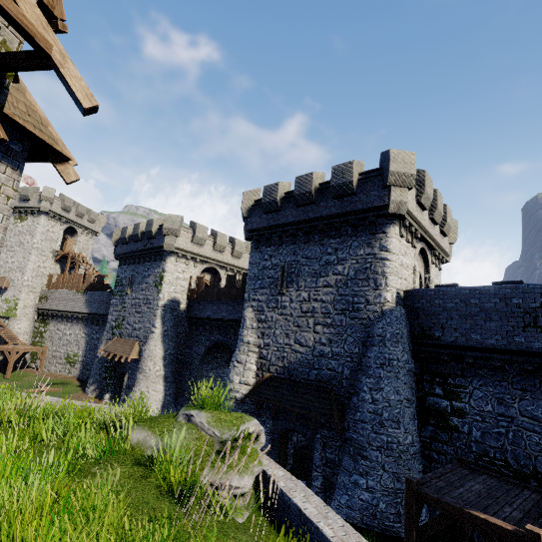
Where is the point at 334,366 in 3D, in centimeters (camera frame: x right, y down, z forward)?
(323, 483, 1612)

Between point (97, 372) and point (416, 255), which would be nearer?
point (416, 255)

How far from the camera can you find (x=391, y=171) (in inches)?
603

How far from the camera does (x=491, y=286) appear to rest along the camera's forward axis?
1333 cm

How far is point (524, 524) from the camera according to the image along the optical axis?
8.15 meters

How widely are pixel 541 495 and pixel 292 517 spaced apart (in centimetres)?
986

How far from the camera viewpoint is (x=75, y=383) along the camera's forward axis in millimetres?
34643

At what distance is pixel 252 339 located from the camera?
1983cm

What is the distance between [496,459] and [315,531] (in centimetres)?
1182

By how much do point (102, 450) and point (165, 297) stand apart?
2245 centimetres

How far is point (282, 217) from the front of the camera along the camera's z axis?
1993 cm

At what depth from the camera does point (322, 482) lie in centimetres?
1527

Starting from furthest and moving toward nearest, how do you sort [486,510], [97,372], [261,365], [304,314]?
[97,372], [261,365], [304,314], [486,510]

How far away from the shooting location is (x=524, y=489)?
1034 cm

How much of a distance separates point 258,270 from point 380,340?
927 cm

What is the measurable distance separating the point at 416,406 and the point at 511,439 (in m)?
3.72

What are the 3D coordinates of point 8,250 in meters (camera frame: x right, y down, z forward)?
(-34.38, -2.77, 42.11)

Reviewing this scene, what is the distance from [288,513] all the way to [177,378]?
25.4 meters

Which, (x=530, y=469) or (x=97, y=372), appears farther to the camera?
(x=97, y=372)

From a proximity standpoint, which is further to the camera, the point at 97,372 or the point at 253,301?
the point at 97,372

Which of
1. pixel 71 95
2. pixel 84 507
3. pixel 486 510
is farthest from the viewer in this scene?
pixel 486 510

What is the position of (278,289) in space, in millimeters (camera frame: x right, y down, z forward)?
(491, 1140, 19378)

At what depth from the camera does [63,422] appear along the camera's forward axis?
7.24m
